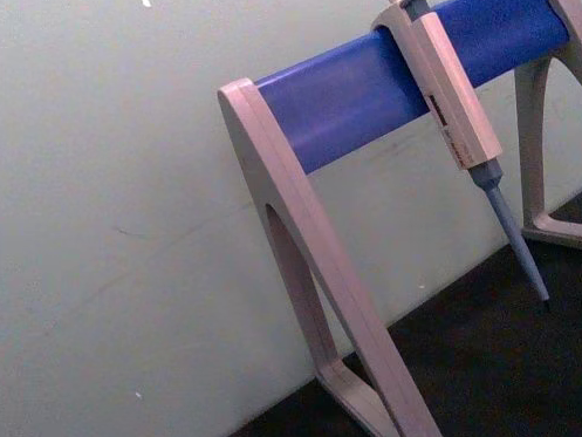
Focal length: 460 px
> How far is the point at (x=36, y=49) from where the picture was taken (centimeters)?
roughly 35.1 cm
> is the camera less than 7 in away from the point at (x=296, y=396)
no
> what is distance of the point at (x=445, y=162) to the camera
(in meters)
roughly 0.454 m
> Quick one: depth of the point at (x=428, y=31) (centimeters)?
roughly 21.9 cm
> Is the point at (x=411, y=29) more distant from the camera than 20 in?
no
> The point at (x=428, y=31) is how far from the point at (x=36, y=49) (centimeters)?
roughly 30.0 cm
